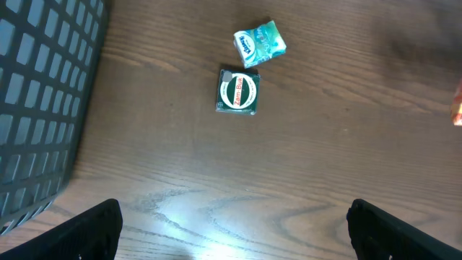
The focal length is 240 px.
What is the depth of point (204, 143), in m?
0.376
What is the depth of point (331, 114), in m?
0.399
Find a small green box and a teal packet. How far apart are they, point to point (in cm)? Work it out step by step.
Small green box: pixel (240, 83), depth ≈ 36.3 cm
Teal packet: pixel (258, 42), depth ≈ 35.8 cm
Difference in the image plane ≈ 6.8 cm
Depth difference = 36.3 - 35.8 = 0.5 cm
Total distance = sqrt(difference in the image plane^2 + depth difference^2) = sqrt(6.8^2 + 0.5^2) = 6.8 cm
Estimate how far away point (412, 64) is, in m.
0.421
